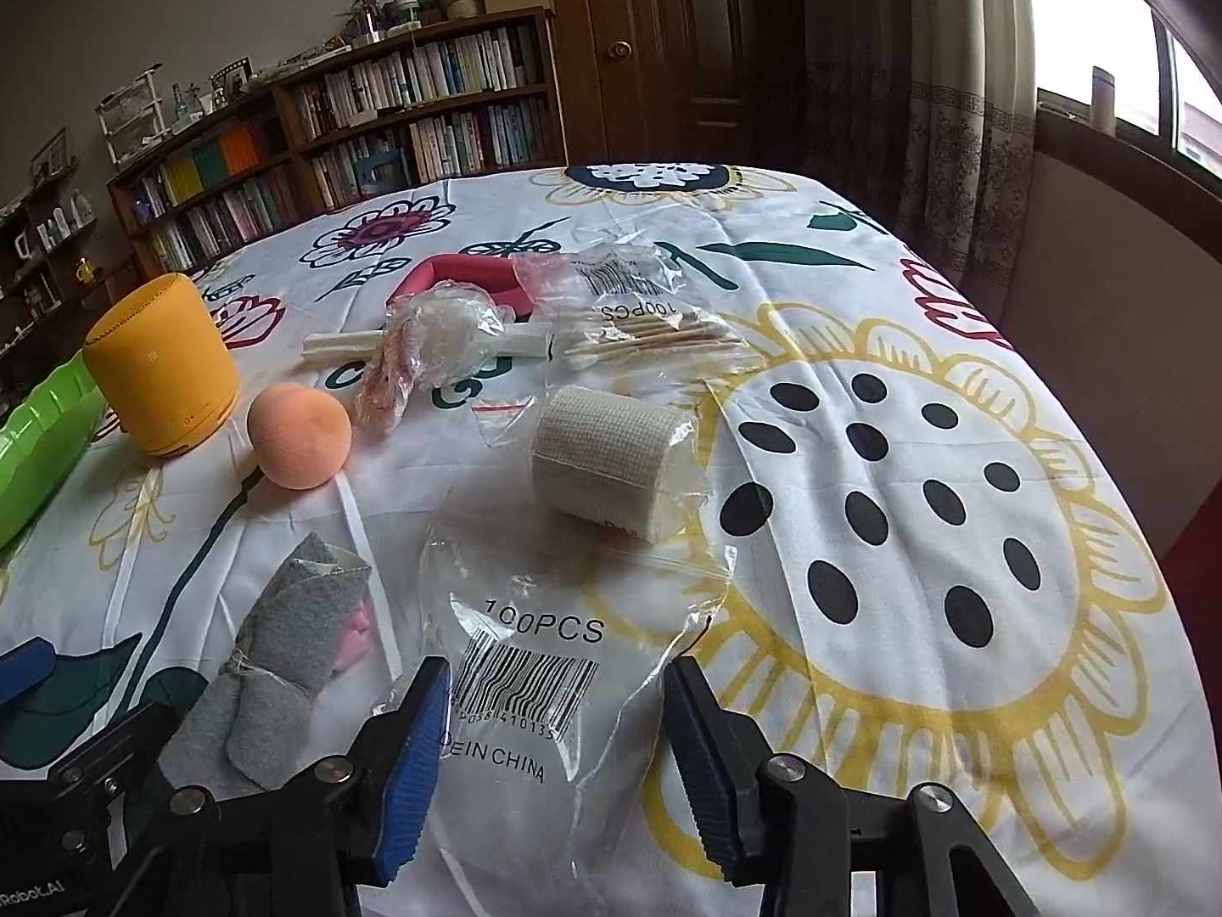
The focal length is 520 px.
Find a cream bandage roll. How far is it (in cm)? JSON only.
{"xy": [609, 458], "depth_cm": 12.7}
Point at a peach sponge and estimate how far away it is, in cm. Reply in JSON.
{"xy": [298, 427], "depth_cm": 16.4}
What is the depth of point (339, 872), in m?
0.055
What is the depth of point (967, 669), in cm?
11.1
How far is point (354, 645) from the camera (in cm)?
14.1
